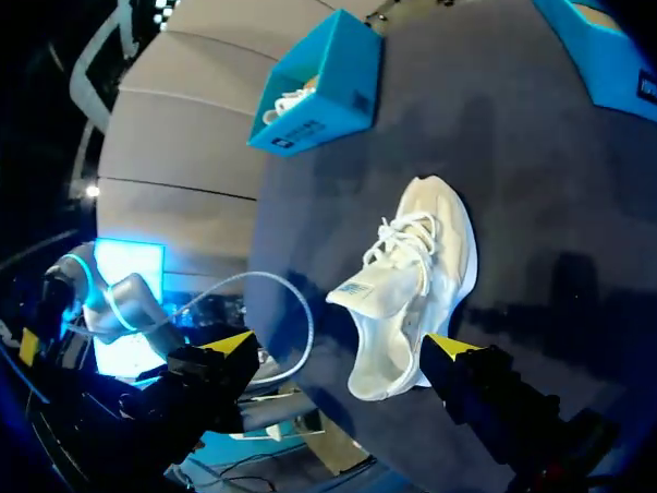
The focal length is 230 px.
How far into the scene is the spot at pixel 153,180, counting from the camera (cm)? 132.1 cm
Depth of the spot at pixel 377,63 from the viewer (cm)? 39.0 cm
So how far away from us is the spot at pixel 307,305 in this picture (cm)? 50.1 cm
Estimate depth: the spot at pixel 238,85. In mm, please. 1407 mm
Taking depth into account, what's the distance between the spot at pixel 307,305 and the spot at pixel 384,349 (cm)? 27.4 cm
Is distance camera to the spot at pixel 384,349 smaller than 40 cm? yes
